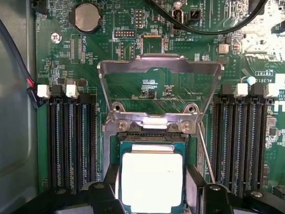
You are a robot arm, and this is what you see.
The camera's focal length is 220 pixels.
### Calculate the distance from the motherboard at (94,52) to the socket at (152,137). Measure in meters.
It's about 0.077 m.

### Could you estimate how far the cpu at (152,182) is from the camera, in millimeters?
Around 140 mm.

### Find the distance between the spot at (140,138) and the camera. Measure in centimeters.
Around 16.0 cm.

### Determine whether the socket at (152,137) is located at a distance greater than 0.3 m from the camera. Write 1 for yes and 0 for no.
0

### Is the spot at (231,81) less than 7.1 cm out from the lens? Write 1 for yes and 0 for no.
0

